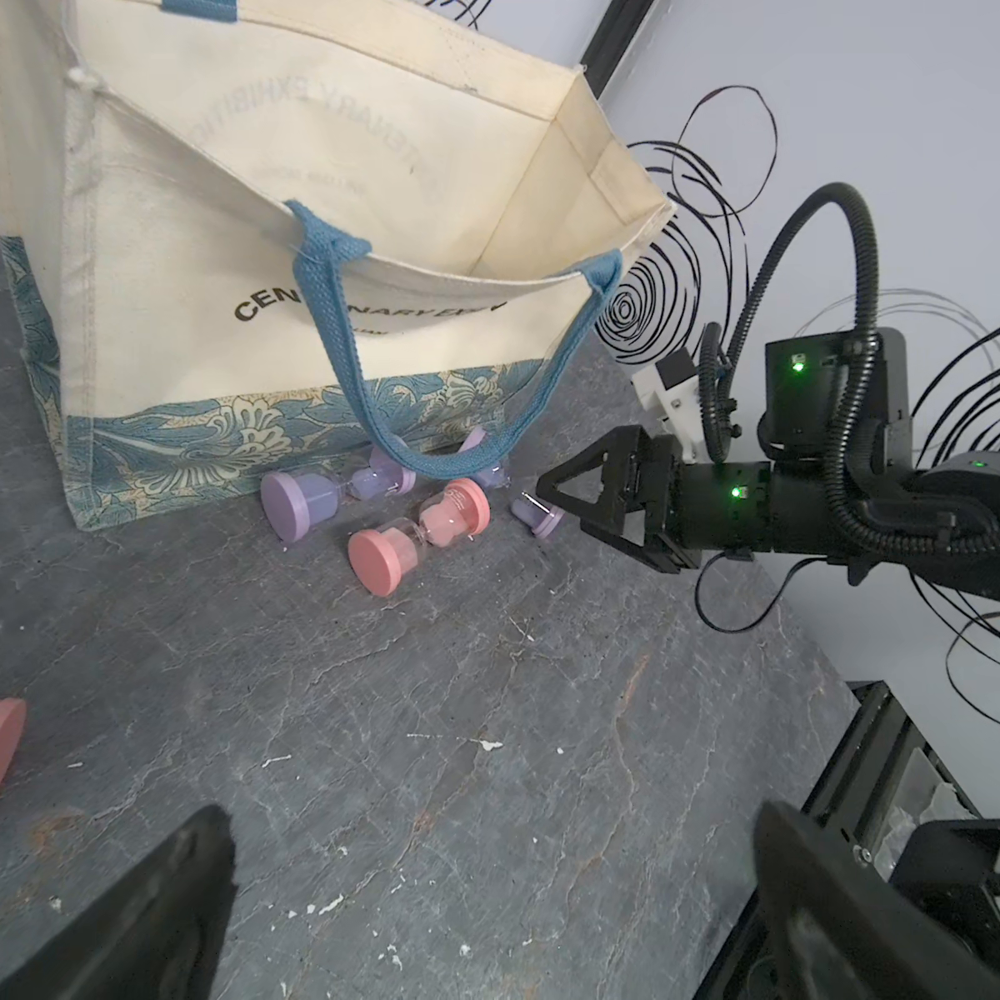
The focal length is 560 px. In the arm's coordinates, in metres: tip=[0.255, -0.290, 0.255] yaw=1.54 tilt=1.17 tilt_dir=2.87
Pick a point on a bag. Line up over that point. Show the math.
Bag: at (377, 151)
Going straight down, the gripper lands at: (242, 903)
Error right in the image ≈ -0.034 m, ignoring height (the point only appears right of the landing spot because of the viewpoint)
Error up in the image ≈ 0.381 m
Image right, in the arm's axes = (cos(yaw), sin(yaw)) = (cos(1.54), sin(1.54)) = (0.031, 1.000)
Image up, in the arm's axes = (-sin(yaw), cos(yaw)) = (-1.000, 0.031)
Move = error right * image right + error up * image up = -0.034 * (0.031, 1.000) + 0.381 * (-1.000, 0.031) = (-0.382, -0.022) m
New position = tip + move = (0.255, -0.290) + (-0.382, -0.022) = (-0.127, -0.312) m
Length of the move = sqrt((-0.382)^2 + (-0.022)^2) = 0.383 m
Lined up before moving (within 0.02 m)? 0.383 >= 0.02, so no
